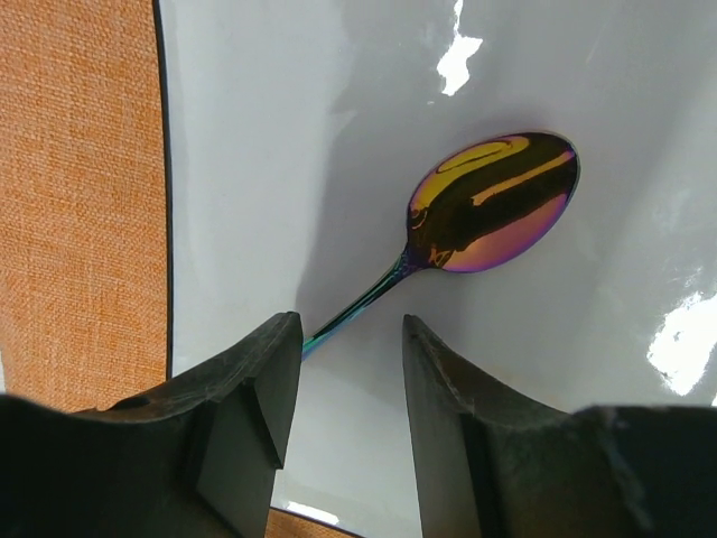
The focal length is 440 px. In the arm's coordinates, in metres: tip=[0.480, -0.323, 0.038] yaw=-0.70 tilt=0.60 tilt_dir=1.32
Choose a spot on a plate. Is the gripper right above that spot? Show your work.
Plate: at (280, 169)
Spot straight below the gripper: (354, 315)
Offset right in the image: about -0.023 m
Offset up in the image: about 0.050 m
Image right, in the arm's axes = (cos(yaw), sin(yaw)) = (cos(-0.70), sin(-0.70)) = (0.765, -0.644)
Image up, in the arm's axes = (-sin(yaw), cos(yaw)) = (0.644, 0.765)
Move = offset right * image right + offset up * image up = -0.023 * (0.765, -0.644) + 0.050 * (0.644, 0.765) = (0.015, 0.053) m
Goal = tip + move = (0.480, -0.323) + (0.015, 0.053) = (0.495, -0.270) m
Distance to move = sqrt(0.015^2 + 0.053^2) = 0.055 m
Lined up (within 0.02 m)? 0.055 >= 0.02, so no
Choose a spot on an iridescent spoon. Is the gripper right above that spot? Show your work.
Iridescent spoon: at (492, 202)
Spot straight below the gripper: (354, 315)
Offset right in the image: about 0.043 m
Offset up in the image: about 0.044 m
Image right, in the arm's axes = (cos(yaw), sin(yaw)) = (cos(-0.70), sin(-0.70)) = (0.765, -0.644)
Image up, in the arm's axes = (-sin(yaw), cos(yaw)) = (0.644, 0.765)
Move = offset right * image right + offset up * image up = 0.043 * (0.765, -0.644) + 0.044 * (0.644, 0.765) = (0.061, 0.006) m
Goal = tip + move = (0.480, -0.323) + (0.061, 0.006) = (0.541, -0.317) m
Distance to move = sqrt(0.061^2 + 0.006^2) = 0.061 m
Lined up (within 0.02 m)? 0.061 >= 0.02, so no
